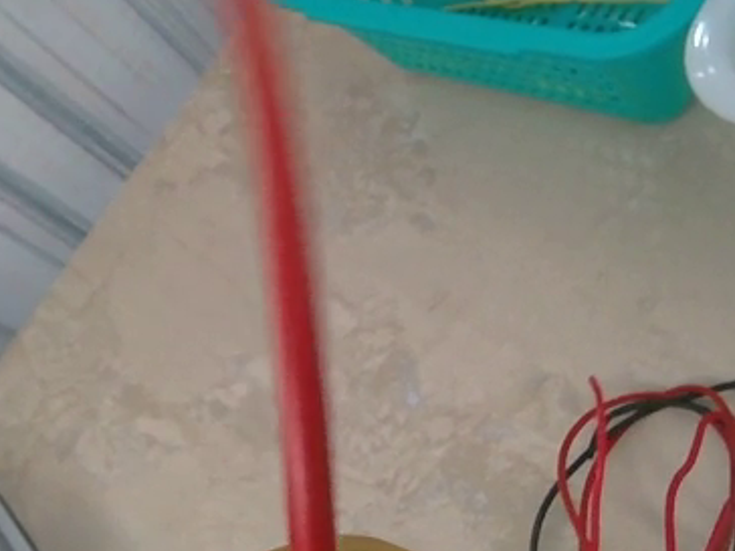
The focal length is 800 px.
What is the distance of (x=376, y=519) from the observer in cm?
38.8

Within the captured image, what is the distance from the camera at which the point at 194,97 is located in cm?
62.8

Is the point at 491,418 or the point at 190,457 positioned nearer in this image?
the point at 491,418

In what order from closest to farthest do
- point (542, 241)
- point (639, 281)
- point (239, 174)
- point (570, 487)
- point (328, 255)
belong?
point (570, 487), point (639, 281), point (542, 241), point (328, 255), point (239, 174)

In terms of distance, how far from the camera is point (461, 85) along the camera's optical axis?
1.608 ft

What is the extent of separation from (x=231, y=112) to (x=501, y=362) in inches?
12.21

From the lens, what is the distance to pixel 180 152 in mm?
606

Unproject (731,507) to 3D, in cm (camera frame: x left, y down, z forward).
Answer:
(-14.2, 9.1, 31.5)

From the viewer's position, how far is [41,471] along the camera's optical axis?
524 millimetres

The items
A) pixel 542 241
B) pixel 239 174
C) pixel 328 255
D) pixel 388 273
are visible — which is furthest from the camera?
pixel 239 174

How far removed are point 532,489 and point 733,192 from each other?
0.541 ft

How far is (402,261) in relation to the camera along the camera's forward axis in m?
0.452

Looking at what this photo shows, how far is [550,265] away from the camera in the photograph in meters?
0.405

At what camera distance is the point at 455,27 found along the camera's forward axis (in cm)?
36.3

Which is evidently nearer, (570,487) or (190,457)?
(570,487)

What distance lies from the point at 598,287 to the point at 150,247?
32.8 centimetres

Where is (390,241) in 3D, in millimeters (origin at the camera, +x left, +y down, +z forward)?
(-13, -20, 463)

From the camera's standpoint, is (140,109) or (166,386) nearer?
(166,386)

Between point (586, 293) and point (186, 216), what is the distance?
0.983 ft

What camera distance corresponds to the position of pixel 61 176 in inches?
25.83

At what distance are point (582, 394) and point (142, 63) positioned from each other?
48.2 cm

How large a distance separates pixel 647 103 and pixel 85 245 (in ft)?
1.402

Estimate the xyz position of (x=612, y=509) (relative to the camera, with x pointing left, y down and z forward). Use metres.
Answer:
(-0.103, 0.099, 0.338)
